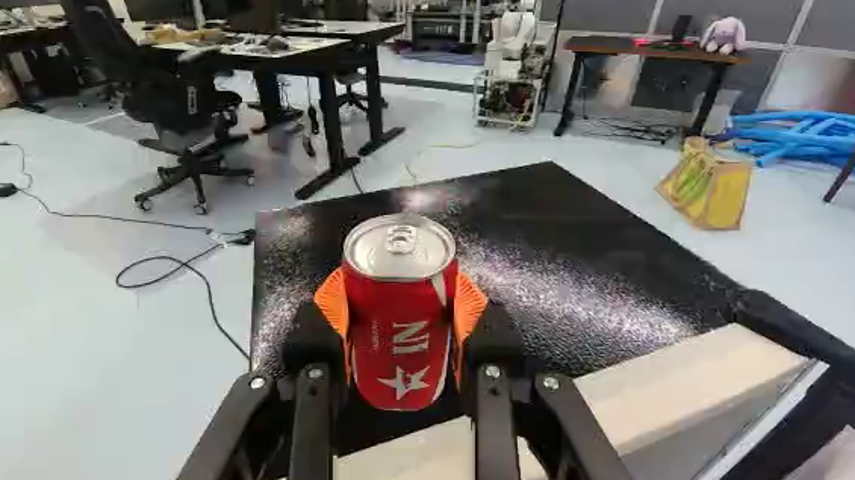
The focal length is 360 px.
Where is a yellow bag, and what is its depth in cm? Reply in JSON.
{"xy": [705, 185], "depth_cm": 177.0}
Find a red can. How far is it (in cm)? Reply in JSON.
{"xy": [398, 265], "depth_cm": 16.0}
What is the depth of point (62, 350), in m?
1.242
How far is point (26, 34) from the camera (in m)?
3.060
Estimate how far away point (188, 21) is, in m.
2.253
